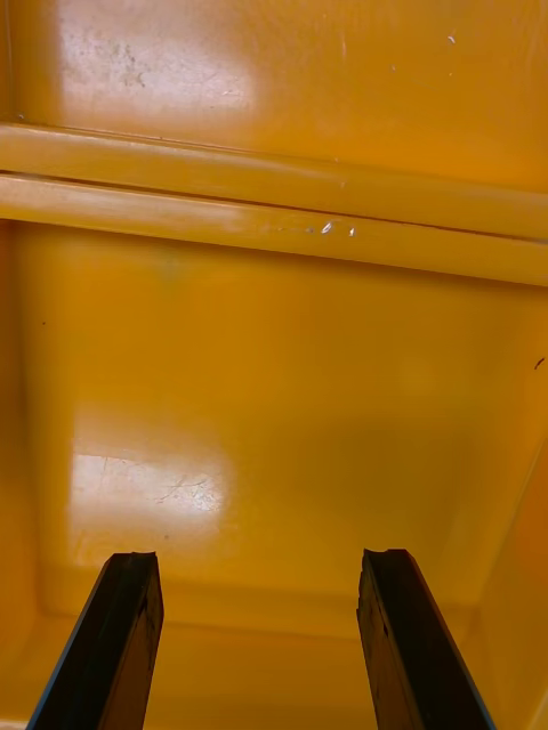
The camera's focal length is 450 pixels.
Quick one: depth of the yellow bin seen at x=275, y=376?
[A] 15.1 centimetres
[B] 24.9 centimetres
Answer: B
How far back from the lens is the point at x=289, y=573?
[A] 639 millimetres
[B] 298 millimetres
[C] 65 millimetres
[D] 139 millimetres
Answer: B
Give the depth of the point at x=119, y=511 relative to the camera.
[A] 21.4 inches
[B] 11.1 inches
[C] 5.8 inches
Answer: B
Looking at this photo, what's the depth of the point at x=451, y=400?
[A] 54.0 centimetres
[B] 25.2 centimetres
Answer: B
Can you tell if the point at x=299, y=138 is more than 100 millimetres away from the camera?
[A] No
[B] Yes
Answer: B
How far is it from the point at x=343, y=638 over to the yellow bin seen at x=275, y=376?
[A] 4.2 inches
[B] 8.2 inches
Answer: B
